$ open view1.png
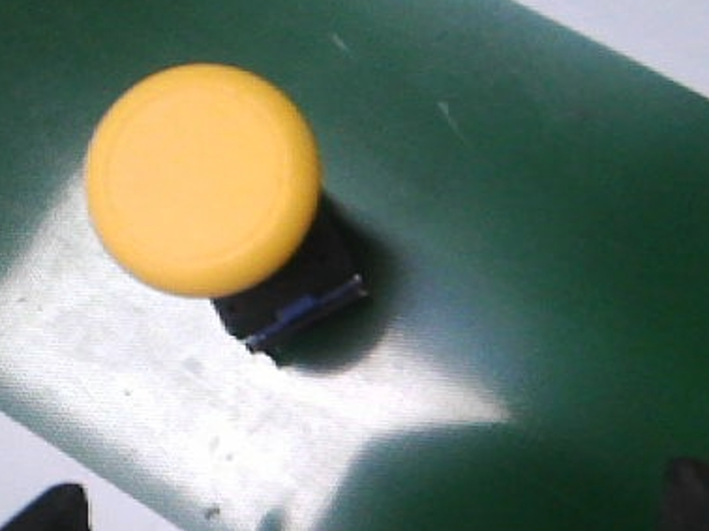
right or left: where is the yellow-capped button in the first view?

left

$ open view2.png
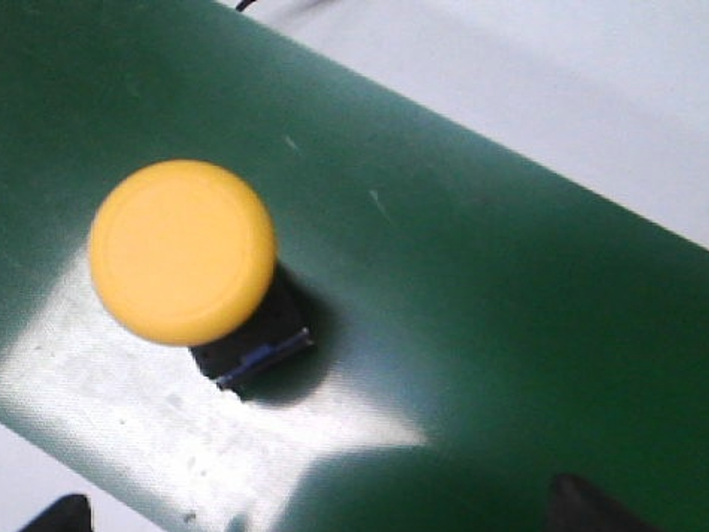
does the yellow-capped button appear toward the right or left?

left

